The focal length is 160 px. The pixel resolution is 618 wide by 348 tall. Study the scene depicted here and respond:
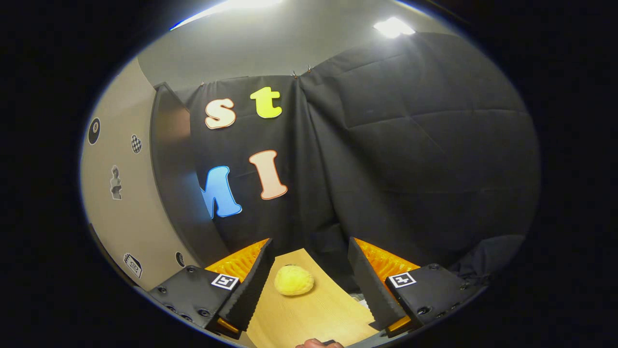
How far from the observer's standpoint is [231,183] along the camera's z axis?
0.75m

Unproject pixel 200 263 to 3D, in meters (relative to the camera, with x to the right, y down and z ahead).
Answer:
(-0.296, 0.261, 0.276)

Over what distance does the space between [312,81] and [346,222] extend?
3.297 ft

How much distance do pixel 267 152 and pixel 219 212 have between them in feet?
1.50

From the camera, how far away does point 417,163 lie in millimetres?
510

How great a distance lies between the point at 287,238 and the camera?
2.905 ft

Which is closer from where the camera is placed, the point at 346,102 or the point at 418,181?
the point at 418,181

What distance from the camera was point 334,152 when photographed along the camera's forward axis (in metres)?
0.78

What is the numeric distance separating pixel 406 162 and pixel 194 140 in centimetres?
103.3

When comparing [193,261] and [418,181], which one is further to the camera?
[418,181]

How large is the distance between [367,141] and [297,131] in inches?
17.45

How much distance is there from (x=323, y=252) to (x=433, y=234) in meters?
0.71

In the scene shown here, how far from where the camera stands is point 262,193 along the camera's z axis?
823 millimetres

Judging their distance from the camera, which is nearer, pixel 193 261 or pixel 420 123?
pixel 193 261

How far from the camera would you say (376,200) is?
67.4 centimetres

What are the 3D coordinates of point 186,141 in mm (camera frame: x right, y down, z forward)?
(-458, -152, 423)

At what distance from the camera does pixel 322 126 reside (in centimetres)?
82.0

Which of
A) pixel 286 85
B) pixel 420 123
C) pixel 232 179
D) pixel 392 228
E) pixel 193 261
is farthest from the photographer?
pixel 286 85

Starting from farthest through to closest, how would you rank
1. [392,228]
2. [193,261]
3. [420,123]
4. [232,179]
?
1. [232,179]
2. [392,228]
3. [420,123]
4. [193,261]

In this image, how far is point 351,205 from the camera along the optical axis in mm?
750

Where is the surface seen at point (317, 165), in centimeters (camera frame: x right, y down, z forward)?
(4.1, -8.1, 87.5)

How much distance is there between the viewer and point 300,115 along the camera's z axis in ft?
2.96

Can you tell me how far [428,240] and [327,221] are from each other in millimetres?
593
